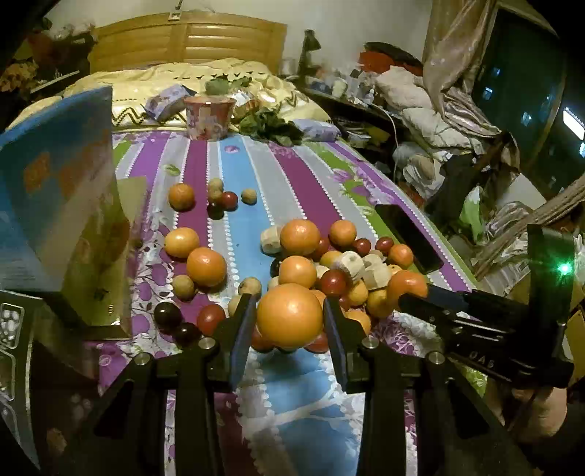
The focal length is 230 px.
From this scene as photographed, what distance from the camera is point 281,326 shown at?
0.343ft

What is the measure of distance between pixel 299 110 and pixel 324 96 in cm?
44.0

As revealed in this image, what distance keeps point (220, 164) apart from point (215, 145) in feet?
0.345

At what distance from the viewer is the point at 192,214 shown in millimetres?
299

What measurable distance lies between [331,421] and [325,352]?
0.073m

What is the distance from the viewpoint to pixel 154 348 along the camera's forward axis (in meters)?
0.155

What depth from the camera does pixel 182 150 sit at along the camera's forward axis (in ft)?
1.380

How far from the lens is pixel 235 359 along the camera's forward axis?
2.78 inches

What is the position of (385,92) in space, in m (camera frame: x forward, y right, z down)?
(1.187, 0.644, -1.044)

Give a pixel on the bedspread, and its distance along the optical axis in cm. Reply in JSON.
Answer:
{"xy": [304, 395], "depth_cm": 16.9}

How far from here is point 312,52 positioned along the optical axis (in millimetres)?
1257

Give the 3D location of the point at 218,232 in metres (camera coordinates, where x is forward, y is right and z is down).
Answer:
(0.286, -0.097, -0.015)

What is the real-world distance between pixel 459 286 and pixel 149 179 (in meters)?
0.576

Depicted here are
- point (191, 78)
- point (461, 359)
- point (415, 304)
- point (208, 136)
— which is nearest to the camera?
point (461, 359)

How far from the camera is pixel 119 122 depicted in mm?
412

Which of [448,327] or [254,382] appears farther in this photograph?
[254,382]

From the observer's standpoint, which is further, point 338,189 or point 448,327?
point 338,189

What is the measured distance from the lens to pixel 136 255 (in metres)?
0.204
